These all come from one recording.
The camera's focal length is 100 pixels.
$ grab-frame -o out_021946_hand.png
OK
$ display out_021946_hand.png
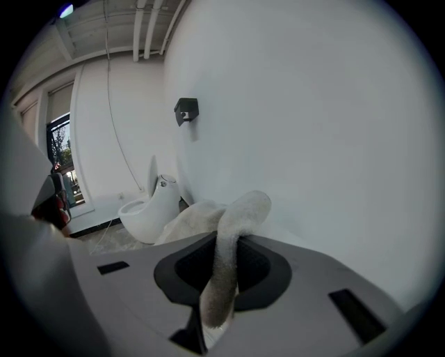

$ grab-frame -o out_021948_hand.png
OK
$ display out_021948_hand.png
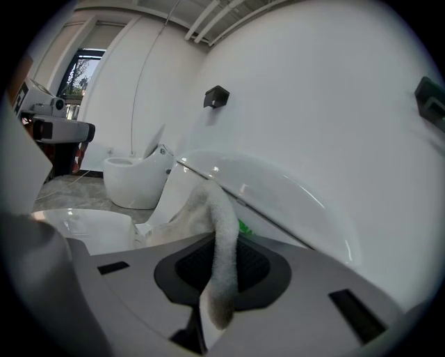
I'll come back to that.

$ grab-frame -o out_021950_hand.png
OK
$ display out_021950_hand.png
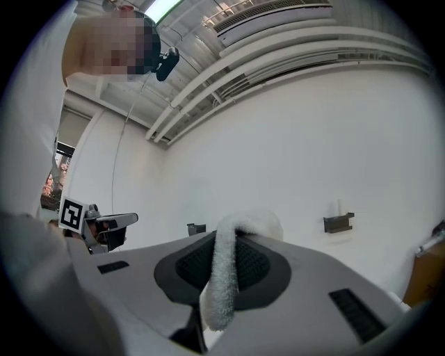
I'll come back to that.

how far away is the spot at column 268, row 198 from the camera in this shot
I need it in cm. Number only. 79.3
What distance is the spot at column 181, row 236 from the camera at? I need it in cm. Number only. 124.5
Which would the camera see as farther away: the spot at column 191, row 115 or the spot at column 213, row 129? spot at column 191, row 115
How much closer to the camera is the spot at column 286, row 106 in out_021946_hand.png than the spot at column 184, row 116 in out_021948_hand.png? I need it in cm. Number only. 115.5
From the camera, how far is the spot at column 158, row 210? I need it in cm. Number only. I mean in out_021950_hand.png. 174.5
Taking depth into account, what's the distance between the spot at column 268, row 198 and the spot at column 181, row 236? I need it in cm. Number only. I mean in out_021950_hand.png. 119.1
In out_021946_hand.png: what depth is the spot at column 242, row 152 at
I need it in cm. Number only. 43.2
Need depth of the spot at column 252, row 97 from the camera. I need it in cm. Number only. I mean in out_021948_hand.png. 51.7
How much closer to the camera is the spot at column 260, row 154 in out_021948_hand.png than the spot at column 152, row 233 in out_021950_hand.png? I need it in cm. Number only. 108.2
